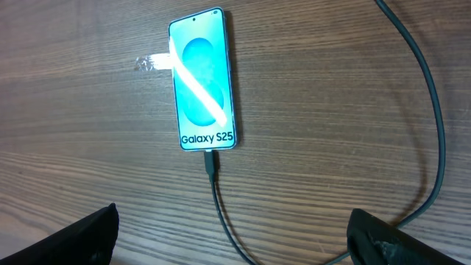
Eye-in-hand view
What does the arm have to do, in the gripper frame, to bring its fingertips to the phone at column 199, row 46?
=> 38 mm left, then 48 mm up, then 198 mm forward
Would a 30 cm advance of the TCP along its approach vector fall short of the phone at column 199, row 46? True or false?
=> false
